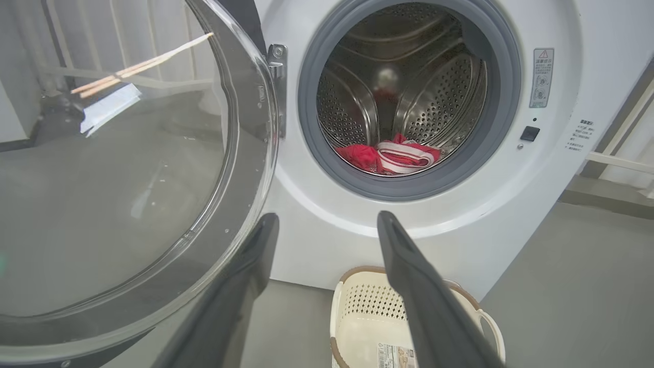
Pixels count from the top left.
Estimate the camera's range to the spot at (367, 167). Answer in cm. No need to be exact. Somewhere near 55 cm.
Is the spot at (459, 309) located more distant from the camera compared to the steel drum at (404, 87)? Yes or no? No.
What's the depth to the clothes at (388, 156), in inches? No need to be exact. Around 22 in.
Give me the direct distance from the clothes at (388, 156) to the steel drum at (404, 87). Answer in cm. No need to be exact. Somewhere around 27 cm.
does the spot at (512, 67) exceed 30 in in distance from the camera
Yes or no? No.
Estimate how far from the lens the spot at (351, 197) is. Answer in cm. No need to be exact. Around 50 cm.
